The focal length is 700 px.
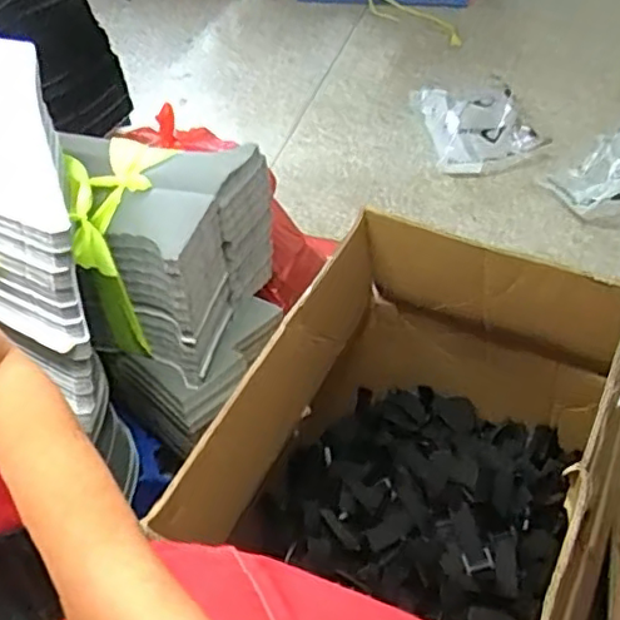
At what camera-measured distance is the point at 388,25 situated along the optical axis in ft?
7.18

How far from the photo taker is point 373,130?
1780 millimetres

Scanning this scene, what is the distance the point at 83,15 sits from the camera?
3.449 feet

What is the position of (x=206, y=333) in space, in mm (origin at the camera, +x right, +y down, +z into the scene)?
(-134, 30, 909)

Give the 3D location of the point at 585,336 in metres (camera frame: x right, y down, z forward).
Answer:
(0.323, 0.031, 0.809)

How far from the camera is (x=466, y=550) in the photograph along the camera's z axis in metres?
0.82

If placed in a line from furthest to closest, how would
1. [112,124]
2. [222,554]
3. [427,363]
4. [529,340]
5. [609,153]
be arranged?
[609,153] > [112,124] > [427,363] > [529,340] > [222,554]

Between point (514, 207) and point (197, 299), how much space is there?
38.27 inches

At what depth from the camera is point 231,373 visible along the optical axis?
0.91 metres

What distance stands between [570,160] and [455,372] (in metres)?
0.86

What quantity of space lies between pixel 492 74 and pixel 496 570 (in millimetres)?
1505

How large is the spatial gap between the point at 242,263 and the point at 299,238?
259 mm

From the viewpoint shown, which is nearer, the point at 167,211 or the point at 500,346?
the point at 167,211

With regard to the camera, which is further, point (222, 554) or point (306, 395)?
point (306, 395)

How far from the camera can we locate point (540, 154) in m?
1.67

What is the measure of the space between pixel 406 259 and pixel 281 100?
126.3 cm

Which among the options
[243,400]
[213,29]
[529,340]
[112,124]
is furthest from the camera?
[213,29]

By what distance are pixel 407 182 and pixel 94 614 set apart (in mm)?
1478

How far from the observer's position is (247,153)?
0.92 metres

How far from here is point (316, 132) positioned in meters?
1.86

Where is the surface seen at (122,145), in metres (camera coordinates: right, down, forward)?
(-0.251, -0.219, 0.930)

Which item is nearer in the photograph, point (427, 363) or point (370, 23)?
point (427, 363)

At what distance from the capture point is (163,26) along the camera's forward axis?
7.488 feet
